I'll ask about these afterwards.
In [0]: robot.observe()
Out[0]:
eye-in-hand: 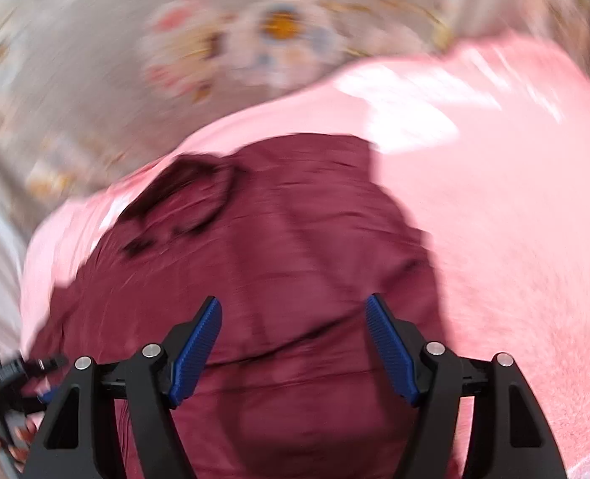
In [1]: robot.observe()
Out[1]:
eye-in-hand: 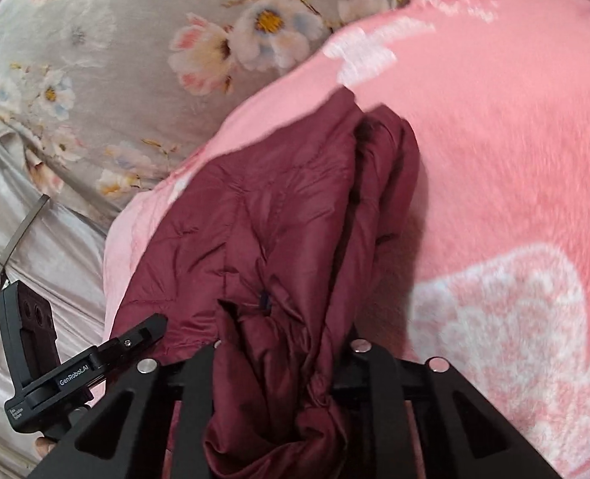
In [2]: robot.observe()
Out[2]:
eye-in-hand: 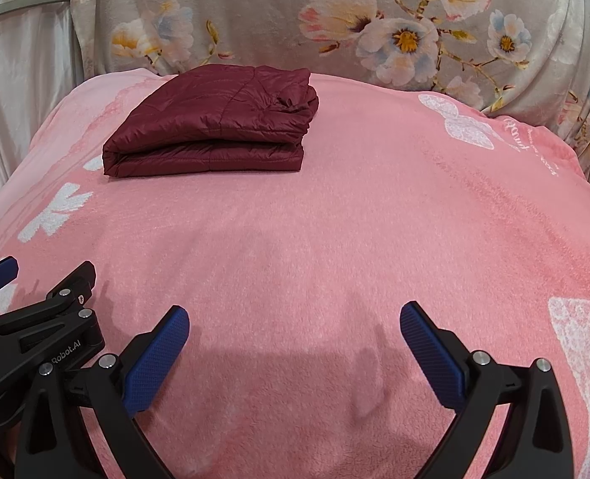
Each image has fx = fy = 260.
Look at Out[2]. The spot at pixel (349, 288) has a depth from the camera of 15.8 cm.
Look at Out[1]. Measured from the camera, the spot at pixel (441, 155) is 17.2 cm away.
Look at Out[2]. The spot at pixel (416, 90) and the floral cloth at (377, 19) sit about 22.5 cm from each other.
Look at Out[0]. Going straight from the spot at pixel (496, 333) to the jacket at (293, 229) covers 17.3 cm.
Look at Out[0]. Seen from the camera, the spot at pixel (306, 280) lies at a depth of 18.2 cm.
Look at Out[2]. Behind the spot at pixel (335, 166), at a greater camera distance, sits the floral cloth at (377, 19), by 13.2 cm.
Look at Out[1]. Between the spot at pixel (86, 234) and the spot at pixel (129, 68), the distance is 63.5 cm.
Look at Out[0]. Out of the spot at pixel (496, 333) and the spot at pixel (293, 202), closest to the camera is the spot at pixel (496, 333).
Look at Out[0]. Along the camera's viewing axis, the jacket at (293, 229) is 21.7 cm out.
